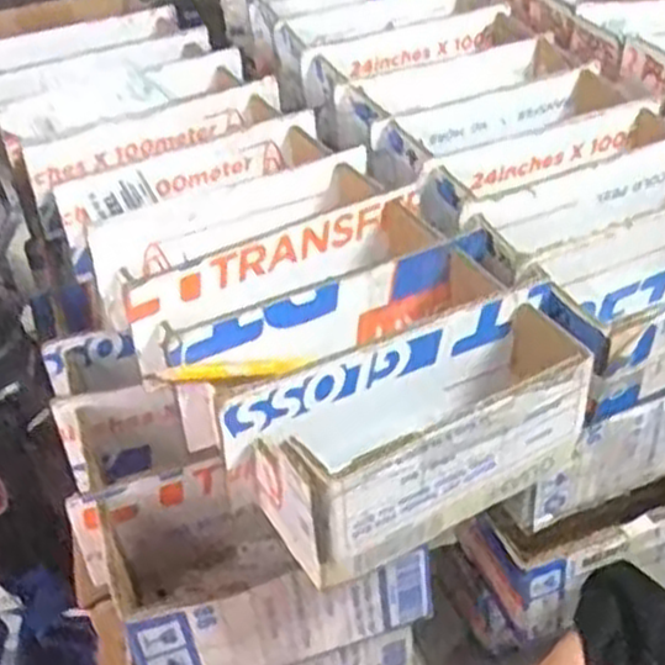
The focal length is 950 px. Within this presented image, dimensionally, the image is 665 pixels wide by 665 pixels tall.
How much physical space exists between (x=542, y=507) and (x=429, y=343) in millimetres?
151

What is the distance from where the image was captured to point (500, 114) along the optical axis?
2.267 ft

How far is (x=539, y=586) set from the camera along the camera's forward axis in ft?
1.85

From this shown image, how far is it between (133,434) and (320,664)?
18.3cm

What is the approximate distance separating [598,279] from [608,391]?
7.9 centimetres

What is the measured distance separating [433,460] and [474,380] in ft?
0.31

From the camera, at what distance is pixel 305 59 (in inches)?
29.78

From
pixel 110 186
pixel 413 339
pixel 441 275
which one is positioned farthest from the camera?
pixel 110 186

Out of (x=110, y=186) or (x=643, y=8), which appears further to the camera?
(x=643, y=8)

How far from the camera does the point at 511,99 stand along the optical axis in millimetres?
695

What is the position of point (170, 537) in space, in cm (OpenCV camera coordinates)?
(-9.2, 11.7, 54.7)

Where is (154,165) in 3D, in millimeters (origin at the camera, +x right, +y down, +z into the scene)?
(-115, -108, 635)

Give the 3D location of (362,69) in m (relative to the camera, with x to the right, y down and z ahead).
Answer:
(0.024, -0.207, 0.764)

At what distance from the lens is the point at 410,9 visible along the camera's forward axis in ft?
2.70

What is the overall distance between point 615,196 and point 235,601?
0.34 m

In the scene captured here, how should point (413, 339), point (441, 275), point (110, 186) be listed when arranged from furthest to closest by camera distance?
1. point (110, 186)
2. point (441, 275)
3. point (413, 339)

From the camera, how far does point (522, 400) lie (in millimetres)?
433

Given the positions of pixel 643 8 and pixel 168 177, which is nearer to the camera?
pixel 168 177

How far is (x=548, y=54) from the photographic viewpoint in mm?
742

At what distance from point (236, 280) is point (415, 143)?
18.1cm

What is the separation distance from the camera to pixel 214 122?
71.4 centimetres

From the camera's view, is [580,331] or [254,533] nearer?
[580,331]

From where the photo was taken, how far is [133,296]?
51.8 cm
